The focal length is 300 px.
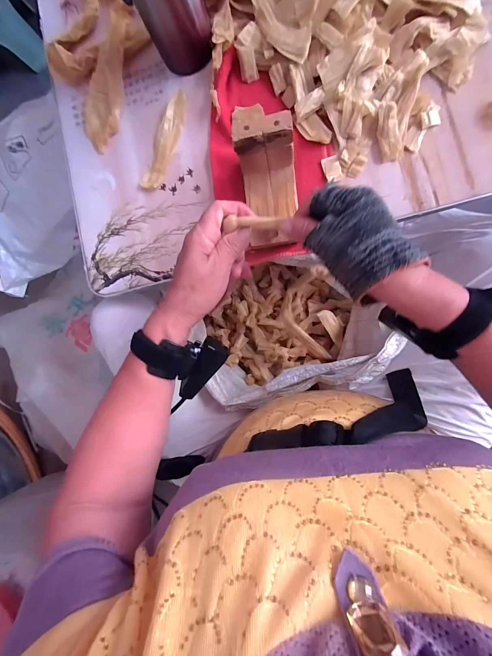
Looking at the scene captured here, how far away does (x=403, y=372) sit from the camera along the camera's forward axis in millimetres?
403

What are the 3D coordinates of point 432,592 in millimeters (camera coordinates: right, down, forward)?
(84, 119, 133)

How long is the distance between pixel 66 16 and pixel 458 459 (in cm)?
70.1

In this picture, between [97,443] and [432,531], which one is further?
[97,443]

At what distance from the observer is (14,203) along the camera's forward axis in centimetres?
66.4

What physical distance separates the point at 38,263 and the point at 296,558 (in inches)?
33.47

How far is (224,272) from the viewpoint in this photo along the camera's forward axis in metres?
0.291

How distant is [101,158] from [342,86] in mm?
318

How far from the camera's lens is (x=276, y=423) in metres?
0.298

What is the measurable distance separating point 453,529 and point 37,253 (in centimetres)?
89.4

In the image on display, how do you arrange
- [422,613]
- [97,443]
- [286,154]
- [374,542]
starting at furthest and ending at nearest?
1. [286,154]
2. [97,443]
3. [374,542]
4. [422,613]

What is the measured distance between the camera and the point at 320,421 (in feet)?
0.921

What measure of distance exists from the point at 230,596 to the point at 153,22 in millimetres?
519

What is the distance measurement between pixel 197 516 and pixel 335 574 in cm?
8.9

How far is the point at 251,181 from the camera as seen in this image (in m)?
0.352

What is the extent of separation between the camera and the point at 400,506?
0.175 metres

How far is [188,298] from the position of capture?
279 mm

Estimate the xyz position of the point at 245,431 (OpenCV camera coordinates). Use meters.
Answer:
(-0.001, 0.110, 0.314)

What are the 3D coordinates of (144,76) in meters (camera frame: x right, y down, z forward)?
(-0.136, -0.336, 0.395)

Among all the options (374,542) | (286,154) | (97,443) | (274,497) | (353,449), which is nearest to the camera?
(374,542)

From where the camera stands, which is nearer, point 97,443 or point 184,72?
point 97,443

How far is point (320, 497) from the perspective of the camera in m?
0.186
